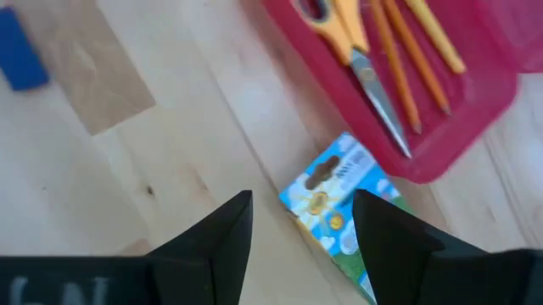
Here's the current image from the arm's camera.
How distant is the packet seen at (339, 213) from the gripper fingertips?
3.8 in
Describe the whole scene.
A light wooden surface is seen from above, with a pinkish-red tray holding scissors and pencils at the upper right. A colourful blue and green packet with a hanging hole lies next to the tray, between the dark gripper fingers at the bottom. A small blue object sits at the left edge.
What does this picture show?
A dark gripper is over a wooden surface with a colourful packet and a red tray of scissors and pencils.
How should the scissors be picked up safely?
By the handles, avoiding the blades.
